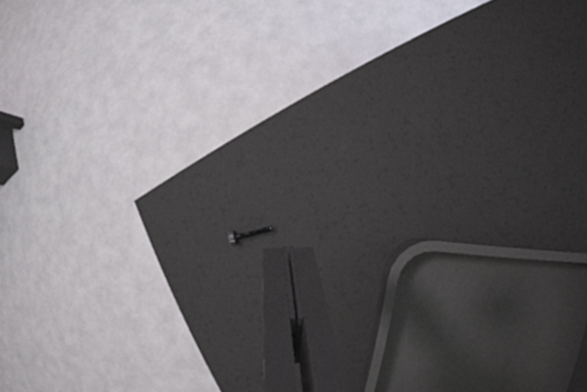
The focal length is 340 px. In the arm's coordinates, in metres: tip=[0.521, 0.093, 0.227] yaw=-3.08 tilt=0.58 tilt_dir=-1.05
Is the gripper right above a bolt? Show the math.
Bolt: at (236, 236)
Where the gripper would land: (327, 241)
Offset right in the picture: about -0.089 m
Offset up in the picture: about 0.005 m
Picture right, in the arm's axes = (cos(yaw), sin(yaw)) = (cos(-3.08), sin(-3.08)) = (-0.998, -0.062)
Picture up, in the arm's axes = (-sin(yaw), cos(yaw)) = (0.062, -0.998)
Move = offset right * picture right + offset up * picture up = -0.089 * (-0.998, -0.062) + 0.005 * (0.062, -0.998) = (0.089, 0.001) m
New position = tip + move = (0.521, 0.093) + (0.089, 0.001) = (0.610, 0.094) m
Length of the move = sqrt(0.089^2 + 0.001^2) = 0.089 m
Lined up (within 0.02 m)? 0.089 >= 0.02, so no
